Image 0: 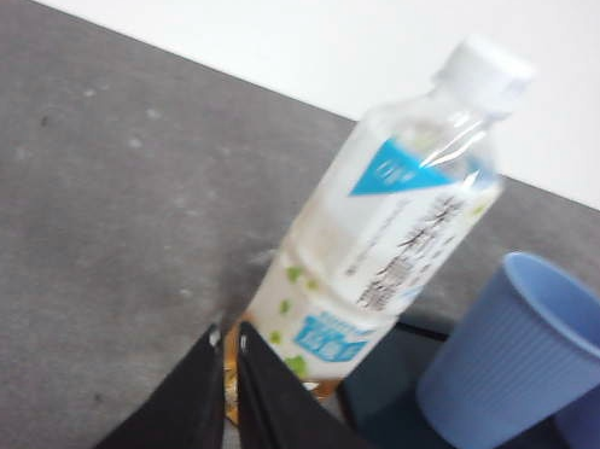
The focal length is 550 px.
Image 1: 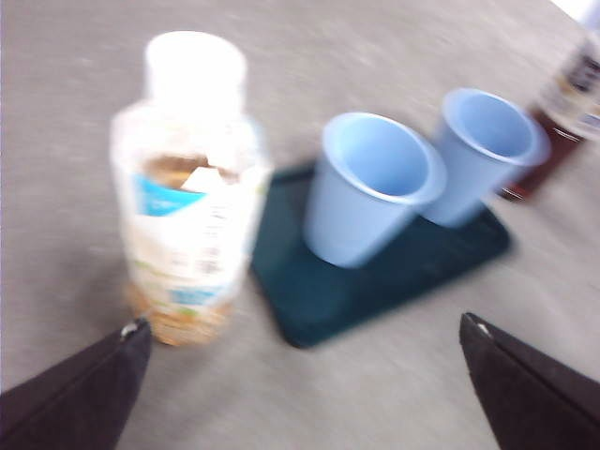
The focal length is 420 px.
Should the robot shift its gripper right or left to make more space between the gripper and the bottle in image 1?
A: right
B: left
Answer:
A
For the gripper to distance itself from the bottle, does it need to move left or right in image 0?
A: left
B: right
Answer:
A
